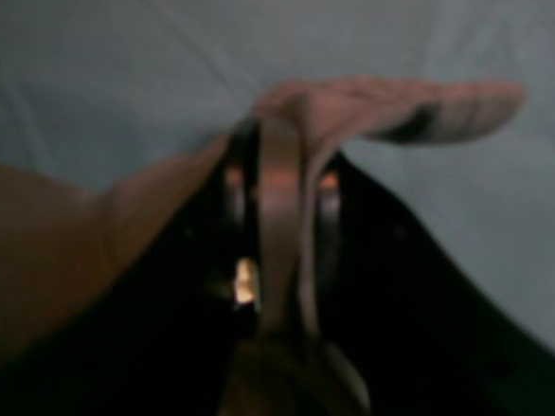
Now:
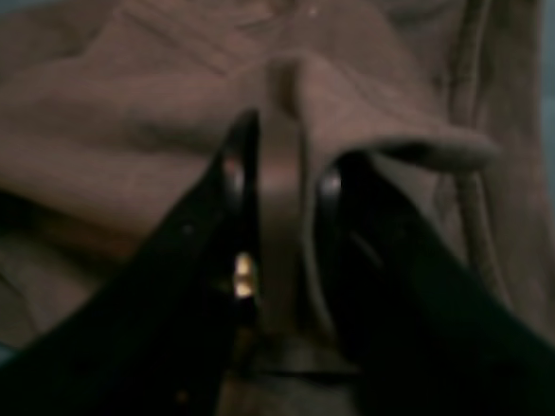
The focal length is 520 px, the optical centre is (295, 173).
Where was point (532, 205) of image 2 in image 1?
out of view
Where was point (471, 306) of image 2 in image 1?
on the gripper
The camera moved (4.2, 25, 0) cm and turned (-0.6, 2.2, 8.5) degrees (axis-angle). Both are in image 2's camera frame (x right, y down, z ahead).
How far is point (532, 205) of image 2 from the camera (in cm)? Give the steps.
In image 1: out of view, so can't triangulate
Estimated depth: about 14.8 cm
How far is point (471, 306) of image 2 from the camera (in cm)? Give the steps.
In image 1: it moves with the camera, so can't triangulate
Estimated depth: about 6.6 cm
